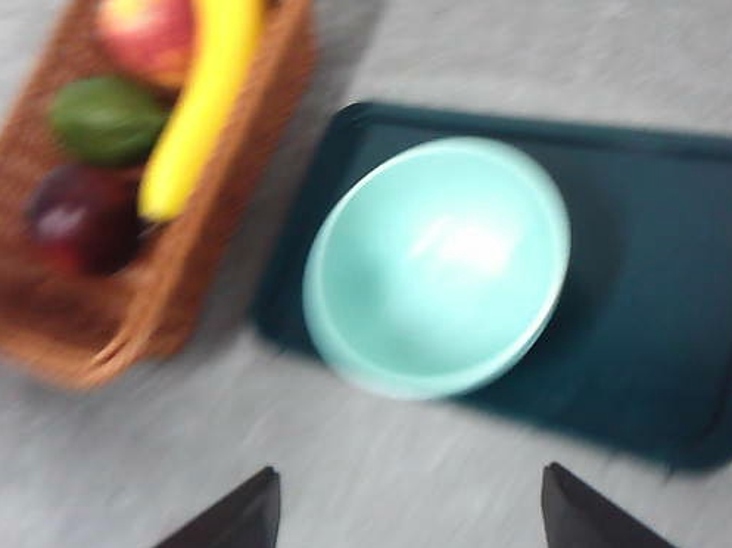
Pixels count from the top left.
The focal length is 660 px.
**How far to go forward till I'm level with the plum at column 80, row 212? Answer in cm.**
28.8

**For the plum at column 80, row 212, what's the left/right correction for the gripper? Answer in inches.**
left by 7.6

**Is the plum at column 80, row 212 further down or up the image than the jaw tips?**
up

